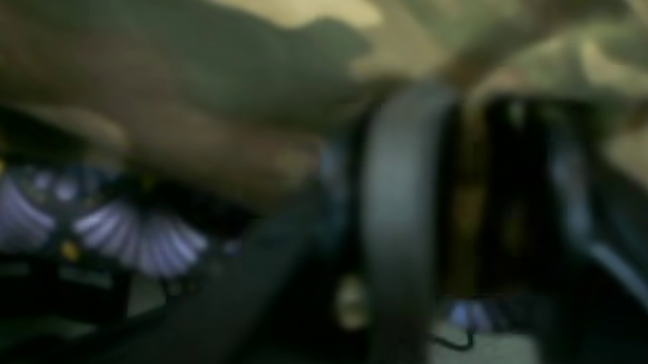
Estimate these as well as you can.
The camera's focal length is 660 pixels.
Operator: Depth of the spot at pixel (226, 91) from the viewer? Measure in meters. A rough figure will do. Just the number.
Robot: 0.11
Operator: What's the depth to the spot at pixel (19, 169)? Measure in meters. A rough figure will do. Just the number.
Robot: 0.17
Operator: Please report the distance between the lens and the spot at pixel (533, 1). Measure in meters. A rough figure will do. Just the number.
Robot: 0.10
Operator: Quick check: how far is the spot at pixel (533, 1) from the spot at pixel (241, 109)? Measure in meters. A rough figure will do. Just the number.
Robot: 0.05
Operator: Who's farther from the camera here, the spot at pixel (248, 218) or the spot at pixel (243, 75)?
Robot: spot at pixel (248, 218)
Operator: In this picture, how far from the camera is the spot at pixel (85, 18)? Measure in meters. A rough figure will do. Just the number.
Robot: 0.12
